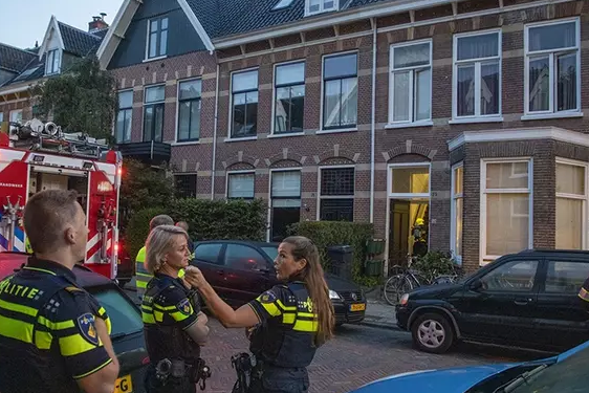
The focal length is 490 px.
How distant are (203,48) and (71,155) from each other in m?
11.1

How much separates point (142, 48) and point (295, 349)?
62.7 feet

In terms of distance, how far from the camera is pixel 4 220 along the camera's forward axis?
706cm

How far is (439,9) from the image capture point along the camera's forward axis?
45.3 feet

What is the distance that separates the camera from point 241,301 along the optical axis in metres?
8.97

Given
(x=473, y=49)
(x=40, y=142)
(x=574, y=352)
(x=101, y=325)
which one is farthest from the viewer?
(x=473, y=49)

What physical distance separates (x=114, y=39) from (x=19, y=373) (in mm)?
20366

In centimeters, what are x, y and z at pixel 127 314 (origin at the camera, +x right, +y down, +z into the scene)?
(-128, 91, 373)

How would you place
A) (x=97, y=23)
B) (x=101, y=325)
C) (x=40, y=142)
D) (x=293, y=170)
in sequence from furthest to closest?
1. (x=97, y=23)
2. (x=293, y=170)
3. (x=40, y=142)
4. (x=101, y=325)

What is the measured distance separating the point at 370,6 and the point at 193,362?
44.6 feet

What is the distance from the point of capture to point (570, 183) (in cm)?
1166

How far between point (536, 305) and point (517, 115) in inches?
288

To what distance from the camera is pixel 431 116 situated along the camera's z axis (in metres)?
13.8

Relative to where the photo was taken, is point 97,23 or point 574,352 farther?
point 97,23

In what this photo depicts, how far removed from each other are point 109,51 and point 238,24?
5772 mm

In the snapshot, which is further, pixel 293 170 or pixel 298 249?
pixel 293 170

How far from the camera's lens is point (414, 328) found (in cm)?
760

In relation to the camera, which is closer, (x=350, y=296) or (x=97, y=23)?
(x=350, y=296)

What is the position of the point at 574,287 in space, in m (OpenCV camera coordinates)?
(3.75, 1.22, 6.70)

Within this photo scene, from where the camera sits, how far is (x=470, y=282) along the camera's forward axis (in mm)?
7287

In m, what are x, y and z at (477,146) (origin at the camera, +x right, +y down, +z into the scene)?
(4.27, -1.18, 11.68)

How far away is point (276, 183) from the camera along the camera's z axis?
1630 cm

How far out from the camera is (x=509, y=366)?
263cm
